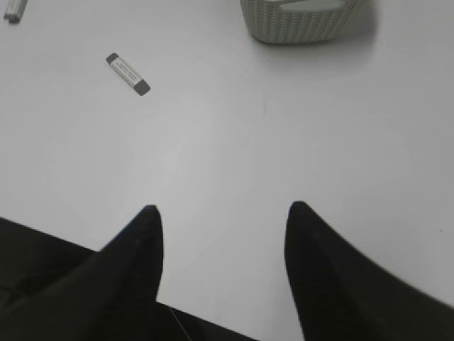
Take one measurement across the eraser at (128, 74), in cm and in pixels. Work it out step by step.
Actual size ~ 6.5 cm
Endpoints: (109, 55), (146, 92)
Size in the image = sqrt((146 - 109)**2 + (92 - 55)**2) = 52 px
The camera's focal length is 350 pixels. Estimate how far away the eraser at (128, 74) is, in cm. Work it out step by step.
Distance from the camera = focal length * actual size / size in the image = 350 * 6.5 / 52 = 43.8 cm
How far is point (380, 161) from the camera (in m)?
0.378
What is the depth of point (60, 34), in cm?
45.0
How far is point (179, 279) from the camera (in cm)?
34.9
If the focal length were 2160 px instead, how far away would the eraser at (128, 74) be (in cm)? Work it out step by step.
Distance from the camera = focal length * actual size / size in the image = 2160 * 6.5 / 52 = 270.0 cm
